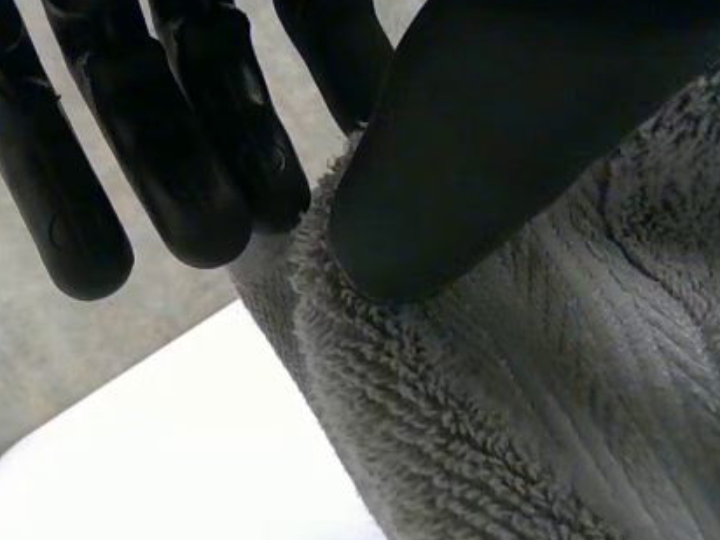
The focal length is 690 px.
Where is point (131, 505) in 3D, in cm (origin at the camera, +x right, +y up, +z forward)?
(-17.0, -17.6, 49.3)

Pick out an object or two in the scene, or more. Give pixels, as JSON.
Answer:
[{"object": "towel", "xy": [600, 427]}]

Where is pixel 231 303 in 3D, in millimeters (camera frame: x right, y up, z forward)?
(-134, -35, 705)

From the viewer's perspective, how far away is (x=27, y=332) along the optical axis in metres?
0.64

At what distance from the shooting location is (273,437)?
49.3 centimetres

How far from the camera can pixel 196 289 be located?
68.8 cm

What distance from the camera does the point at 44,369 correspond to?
2.140 feet

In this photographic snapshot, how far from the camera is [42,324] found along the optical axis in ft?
2.10

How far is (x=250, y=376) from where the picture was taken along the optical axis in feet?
1.87

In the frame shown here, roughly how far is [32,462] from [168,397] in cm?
14.8

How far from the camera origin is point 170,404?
23.14 inches

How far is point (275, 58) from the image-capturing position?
0.66m

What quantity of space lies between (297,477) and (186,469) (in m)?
0.10
